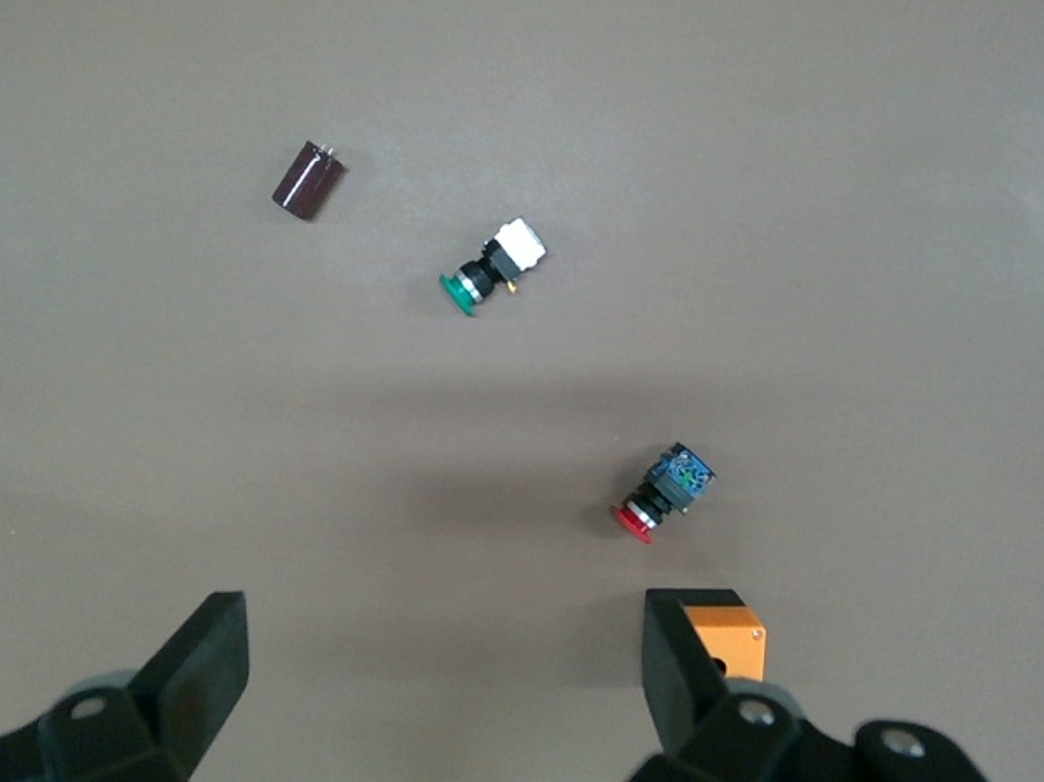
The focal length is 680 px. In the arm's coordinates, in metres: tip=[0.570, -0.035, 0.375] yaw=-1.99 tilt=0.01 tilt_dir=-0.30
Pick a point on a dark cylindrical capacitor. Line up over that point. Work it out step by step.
Dark cylindrical capacitor: at (303, 191)
Where the gripper would land: (478, 391)
Gap right in the picture ~ -0.126 m
Gap up in the picture ~ 0.154 m
Picture right, in the arm's axes = (cos(yaw), sin(yaw)) = (cos(-1.99), sin(-1.99)) = (-0.407, -0.913)
Picture up, in the arm's axes = (-sin(yaw), cos(yaw)) = (0.913, -0.407)
Move = gap right * picture right + gap up * picture up = -0.126 * (-0.407, -0.913) + 0.154 * (0.913, -0.407) = (0.192, 0.052) m
New position = tip + move = (0.570, -0.035) + (0.192, 0.052) = (0.762, 0.017) m
Length of the move = sqrt(0.192**2 + 0.052**2) = 0.199 m
Already lined up (within 0.02 m)? 0.199 >= 0.02, so no
